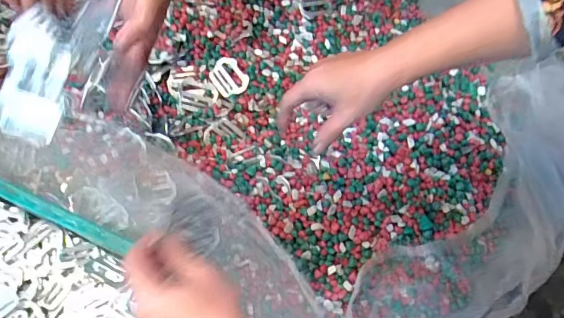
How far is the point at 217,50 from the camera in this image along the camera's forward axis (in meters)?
0.66

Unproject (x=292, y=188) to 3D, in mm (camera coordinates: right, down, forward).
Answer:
(14, 41, 577)

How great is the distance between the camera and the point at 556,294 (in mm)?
616

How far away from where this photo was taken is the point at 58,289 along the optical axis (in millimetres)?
518

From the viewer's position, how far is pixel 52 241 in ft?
1.75

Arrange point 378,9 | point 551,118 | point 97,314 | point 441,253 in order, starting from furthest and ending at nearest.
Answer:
point 378,9 → point 551,118 → point 441,253 → point 97,314

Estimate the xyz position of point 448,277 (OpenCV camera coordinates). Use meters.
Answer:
(0.229, 0.163, 0.574)

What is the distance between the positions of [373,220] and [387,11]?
0.39 meters

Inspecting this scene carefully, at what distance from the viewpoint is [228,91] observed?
651 mm

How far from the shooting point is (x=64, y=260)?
1.727 feet

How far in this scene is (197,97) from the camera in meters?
0.65

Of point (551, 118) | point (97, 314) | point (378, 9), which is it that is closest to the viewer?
point (97, 314)

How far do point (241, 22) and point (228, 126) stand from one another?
189 millimetres

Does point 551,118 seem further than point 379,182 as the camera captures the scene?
Yes

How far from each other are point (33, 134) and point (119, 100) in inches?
3.47

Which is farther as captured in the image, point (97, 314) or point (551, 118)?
point (551, 118)

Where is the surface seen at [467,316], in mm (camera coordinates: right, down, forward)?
(238, 202, 536)

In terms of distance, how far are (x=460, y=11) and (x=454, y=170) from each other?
0.28 meters

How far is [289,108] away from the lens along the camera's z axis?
0.42m

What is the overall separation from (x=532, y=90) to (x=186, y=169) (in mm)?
533

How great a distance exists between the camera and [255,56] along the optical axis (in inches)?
26.56

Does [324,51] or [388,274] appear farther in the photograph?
[324,51]

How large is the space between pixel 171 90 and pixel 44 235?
0.869 ft
